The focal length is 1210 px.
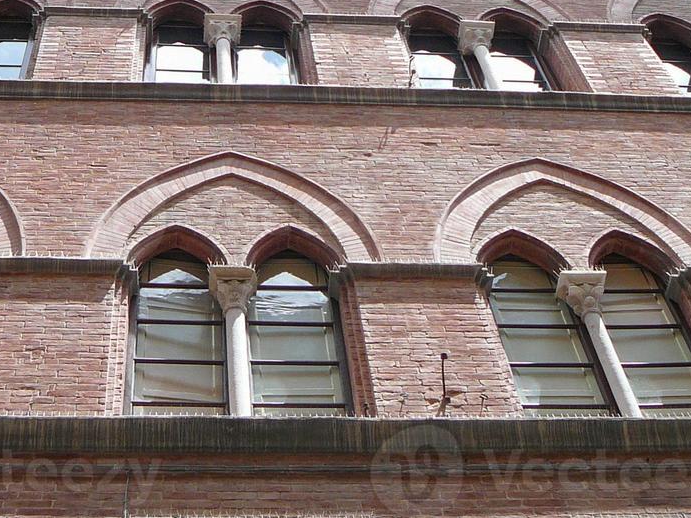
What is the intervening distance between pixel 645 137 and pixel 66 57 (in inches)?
187

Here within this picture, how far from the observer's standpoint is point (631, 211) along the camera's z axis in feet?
28.9

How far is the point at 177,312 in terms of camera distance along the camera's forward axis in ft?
25.5

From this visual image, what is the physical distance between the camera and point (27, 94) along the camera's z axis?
30.0ft

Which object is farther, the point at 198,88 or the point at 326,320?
the point at 198,88

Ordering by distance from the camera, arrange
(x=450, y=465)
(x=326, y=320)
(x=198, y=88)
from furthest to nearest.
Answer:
(x=198, y=88), (x=326, y=320), (x=450, y=465)

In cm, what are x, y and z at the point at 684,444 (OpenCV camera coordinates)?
(187, 102, 679)

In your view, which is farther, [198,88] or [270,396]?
[198,88]

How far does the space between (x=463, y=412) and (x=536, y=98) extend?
3.61m

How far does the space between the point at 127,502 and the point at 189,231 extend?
2370 mm

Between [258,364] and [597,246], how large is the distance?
2.62 meters

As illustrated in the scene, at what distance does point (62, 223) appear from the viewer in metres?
7.98

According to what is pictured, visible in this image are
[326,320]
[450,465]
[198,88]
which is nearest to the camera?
[450,465]

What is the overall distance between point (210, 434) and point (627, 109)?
5.03m

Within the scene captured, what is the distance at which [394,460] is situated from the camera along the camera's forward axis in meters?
6.56

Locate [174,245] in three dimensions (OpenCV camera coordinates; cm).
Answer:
(-115, -9, 817)

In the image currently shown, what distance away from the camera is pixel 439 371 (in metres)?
7.27

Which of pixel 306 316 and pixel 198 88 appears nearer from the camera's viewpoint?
pixel 306 316

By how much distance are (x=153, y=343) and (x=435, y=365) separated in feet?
5.72

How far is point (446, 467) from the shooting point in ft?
21.6

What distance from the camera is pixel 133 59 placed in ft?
32.9

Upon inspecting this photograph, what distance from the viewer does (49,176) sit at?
27.5ft

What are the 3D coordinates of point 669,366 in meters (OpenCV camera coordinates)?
(2.07, 0.69, 7.86)
